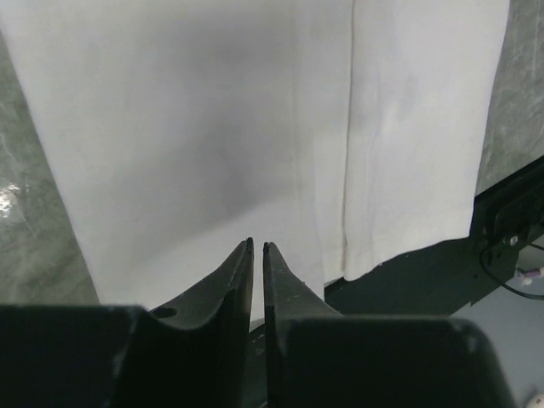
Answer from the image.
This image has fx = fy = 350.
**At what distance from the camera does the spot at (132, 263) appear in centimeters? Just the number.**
17.7

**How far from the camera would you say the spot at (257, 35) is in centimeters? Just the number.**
16.2

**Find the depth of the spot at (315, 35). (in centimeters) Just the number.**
17.5

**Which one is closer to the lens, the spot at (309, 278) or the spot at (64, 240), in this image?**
spot at (64, 240)

